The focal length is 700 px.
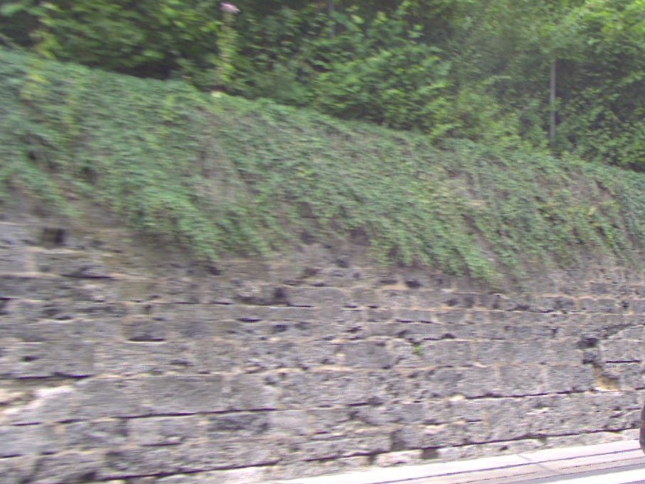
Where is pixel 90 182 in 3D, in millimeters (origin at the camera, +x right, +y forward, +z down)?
(-1797, 5752, -432)

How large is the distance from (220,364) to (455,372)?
2383mm

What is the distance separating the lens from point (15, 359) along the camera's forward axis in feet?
17.1

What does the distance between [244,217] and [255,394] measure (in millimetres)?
1487

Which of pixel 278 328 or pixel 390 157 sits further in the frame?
pixel 390 157

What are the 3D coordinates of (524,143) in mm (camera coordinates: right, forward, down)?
(2425, 8322, -1130)

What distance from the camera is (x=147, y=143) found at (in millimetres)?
6087

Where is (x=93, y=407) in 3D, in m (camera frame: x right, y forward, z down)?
(-1.68, 5.26, 1.19)

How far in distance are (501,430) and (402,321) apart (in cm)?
151

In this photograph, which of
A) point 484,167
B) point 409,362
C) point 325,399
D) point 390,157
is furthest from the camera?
point 484,167

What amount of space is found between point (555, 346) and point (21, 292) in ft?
17.2

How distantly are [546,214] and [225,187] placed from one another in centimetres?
384

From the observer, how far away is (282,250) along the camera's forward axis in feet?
20.8

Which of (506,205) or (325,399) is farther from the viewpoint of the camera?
(506,205)

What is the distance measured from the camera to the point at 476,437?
6655 mm

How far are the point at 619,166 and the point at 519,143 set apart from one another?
5.07ft

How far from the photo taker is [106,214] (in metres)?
5.81

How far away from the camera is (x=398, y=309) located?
6.71 m

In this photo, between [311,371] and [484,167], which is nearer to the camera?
[311,371]

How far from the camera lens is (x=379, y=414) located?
636 centimetres

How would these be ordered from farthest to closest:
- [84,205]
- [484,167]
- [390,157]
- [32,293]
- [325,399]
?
[484,167]
[390,157]
[325,399]
[84,205]
[32,293]

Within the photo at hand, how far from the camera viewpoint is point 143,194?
581 centimetres

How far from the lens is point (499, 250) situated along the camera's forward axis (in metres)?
7.43
